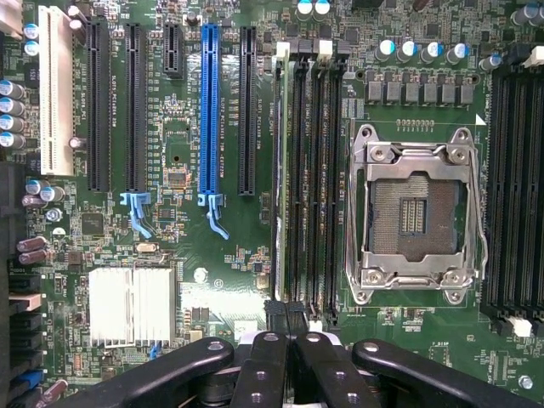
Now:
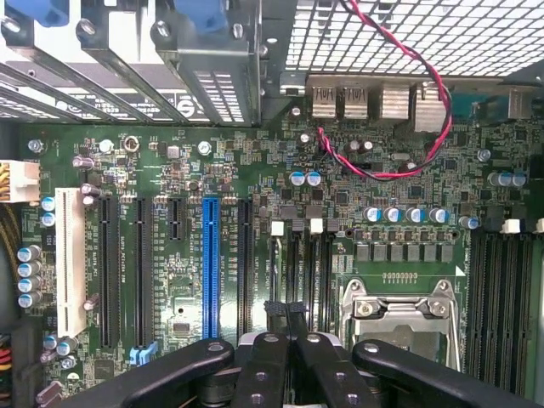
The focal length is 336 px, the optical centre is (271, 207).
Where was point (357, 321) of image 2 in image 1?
[369, 166]
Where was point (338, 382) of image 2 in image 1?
on the gripper
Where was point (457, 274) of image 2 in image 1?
[477, 122]
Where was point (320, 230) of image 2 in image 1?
[330, 53]
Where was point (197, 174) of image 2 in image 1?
[196, 8]
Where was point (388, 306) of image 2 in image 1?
[402, 152]
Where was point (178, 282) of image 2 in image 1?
[173, 126]
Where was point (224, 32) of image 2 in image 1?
out of view
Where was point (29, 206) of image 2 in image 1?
[11, 38]
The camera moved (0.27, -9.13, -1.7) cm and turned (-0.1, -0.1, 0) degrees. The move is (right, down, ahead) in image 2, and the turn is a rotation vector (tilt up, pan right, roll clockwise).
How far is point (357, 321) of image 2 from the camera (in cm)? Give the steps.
In image 1: (369, 166)
Lens distortion: small
Without the rotation = (369, 166) rotated by (0.1, 0.1, 0) degrees = (370, 165)
Disparity in y = 165 - 321 = -156 px
Pixels from centre = 165 - 207 = -42 px
Depth = (focal length · move down - pixels from centre · move ahead) / disparity = (336 · (-9.13) - (-42) · (-1.7)) / (-156) = (-3067.68 - 71.4) / (-156) = -3139.08 / (-156) = 20.1 cm
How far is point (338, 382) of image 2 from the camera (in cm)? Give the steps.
In image 1: it moves with the camera, so can't triangulate
Depth by eye ≈ 8.1 cm
